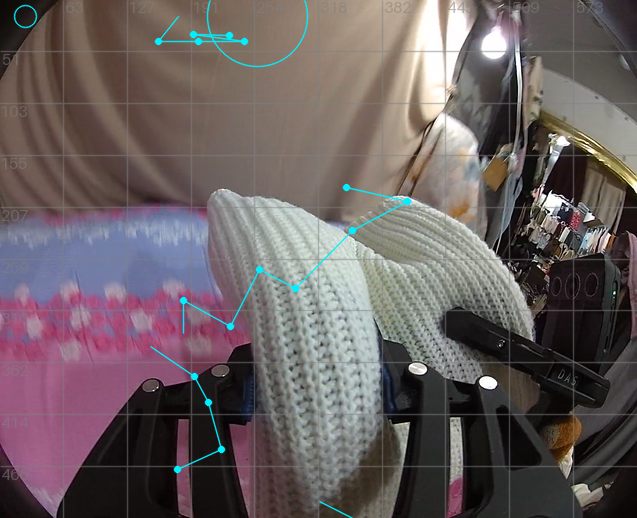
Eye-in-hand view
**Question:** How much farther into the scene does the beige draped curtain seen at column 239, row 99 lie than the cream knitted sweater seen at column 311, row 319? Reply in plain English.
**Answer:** The extra depth of the beige draped curtain seen at column 239, row 99 over the cream knitted sweater seen at column 311, row 319 is 11.3 inches.

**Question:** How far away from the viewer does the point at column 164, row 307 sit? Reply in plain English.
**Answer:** The point at column 164, row 307 has a depth from the camera of 12.4 inches.

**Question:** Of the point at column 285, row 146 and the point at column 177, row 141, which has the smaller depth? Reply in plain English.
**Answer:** Of the point at column 177, row 141 and the point at column 285, row 146, the one nearer the lens is the point at column 177, row 141.

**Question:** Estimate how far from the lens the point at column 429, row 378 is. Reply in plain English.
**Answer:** The point at column 429, row 378 sits 2.9 inches from the camera.

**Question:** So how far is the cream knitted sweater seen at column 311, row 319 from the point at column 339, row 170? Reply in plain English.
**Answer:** Taking depth into account, the cream knitted sweater seen at column 311, row 319 and the point at column 339, row 170 are 23.9 inches apart.

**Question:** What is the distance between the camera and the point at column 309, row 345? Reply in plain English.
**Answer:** In camera coordinates, the point at column 309, row 345 has a depth of 3.3 inches.

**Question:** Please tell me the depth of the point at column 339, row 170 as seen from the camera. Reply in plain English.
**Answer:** Along the camera's viewing axis, the point at column 339, row 170 is 24.8 inches out.

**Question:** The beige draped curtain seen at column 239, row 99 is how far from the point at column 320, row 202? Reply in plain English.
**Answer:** A straight line from the point at column 320, row 202 to the beige draped curtain seen at column 239, row 99 would be 14.4 inches long.

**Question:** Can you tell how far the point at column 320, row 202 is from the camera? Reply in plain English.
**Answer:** The point at column 320, row 202 sits 26.6 inches from the camera.

